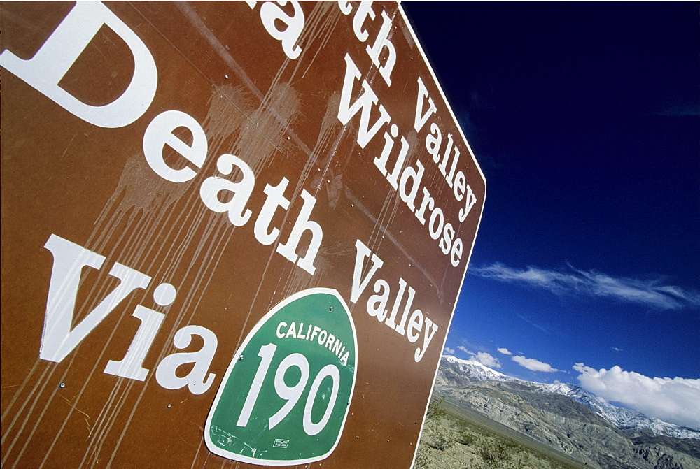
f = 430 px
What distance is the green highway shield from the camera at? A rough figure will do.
It's about 133 cm away.
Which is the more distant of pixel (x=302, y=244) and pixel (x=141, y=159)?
It would be pixel (x=302, y=244).
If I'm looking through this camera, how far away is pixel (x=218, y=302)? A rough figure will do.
111 cm.
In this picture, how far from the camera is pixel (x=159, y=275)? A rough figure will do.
It's about 98 cm away.
